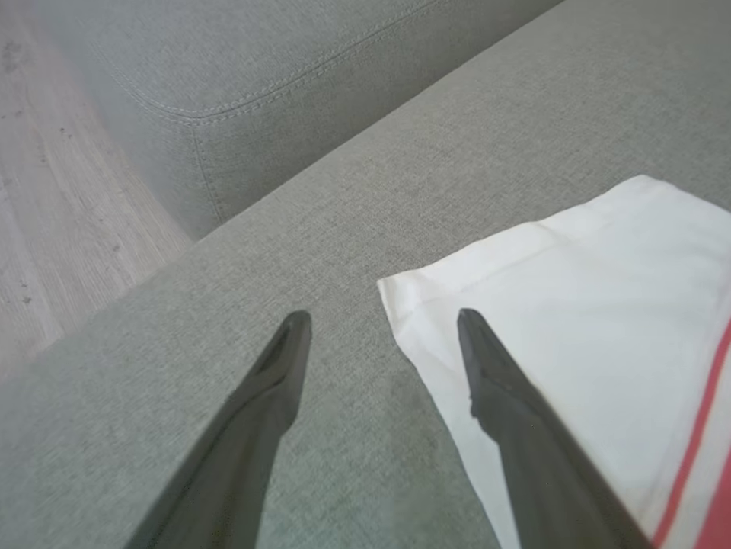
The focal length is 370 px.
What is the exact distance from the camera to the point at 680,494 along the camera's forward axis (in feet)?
0.374

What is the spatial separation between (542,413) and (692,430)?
0.103 m

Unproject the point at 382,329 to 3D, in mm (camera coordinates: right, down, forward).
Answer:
(7, 23, 157)

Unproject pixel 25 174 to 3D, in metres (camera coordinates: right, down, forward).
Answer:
(-0.665, -0.196, 0.736)

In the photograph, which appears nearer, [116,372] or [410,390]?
[410,390]

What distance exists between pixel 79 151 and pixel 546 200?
891mm

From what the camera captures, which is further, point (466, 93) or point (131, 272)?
point (131, 272)

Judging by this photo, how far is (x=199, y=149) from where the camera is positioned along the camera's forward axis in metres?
0.301

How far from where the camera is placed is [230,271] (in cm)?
18.7

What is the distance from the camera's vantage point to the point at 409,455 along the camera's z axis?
0.132 meters

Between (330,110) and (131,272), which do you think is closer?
(330,110)

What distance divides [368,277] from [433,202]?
5.2 cm

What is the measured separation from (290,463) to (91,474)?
8.4cm

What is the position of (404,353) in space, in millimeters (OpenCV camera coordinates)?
(16, 32, 150)

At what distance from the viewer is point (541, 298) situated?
0.150 meters

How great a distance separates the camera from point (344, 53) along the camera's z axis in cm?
30.9

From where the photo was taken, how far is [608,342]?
13.7 cm

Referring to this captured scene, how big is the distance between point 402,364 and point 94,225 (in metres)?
0.728

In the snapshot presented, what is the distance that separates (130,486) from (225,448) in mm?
114

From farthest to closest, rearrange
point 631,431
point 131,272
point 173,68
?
point 131,272, point 173,68, point 631,431

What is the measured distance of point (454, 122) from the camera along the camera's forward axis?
0.714 feet

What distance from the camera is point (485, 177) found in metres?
0.190

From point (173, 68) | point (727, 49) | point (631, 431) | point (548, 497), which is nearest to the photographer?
point (548, 497)
